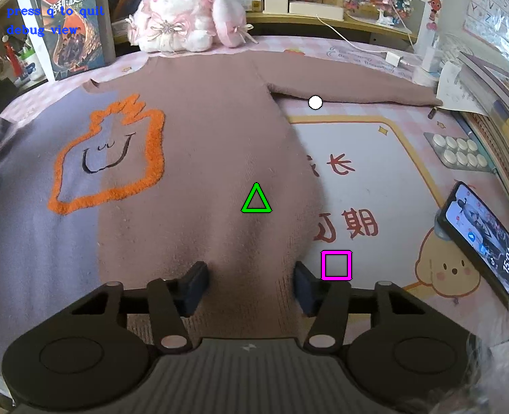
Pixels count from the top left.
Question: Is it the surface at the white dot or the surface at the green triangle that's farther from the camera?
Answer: The surface at the white dot

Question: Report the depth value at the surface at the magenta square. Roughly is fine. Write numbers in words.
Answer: One hundred sixty-six millimetres

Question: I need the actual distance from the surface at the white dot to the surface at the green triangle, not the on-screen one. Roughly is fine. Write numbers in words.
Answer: One hundred seventy-five millimetres

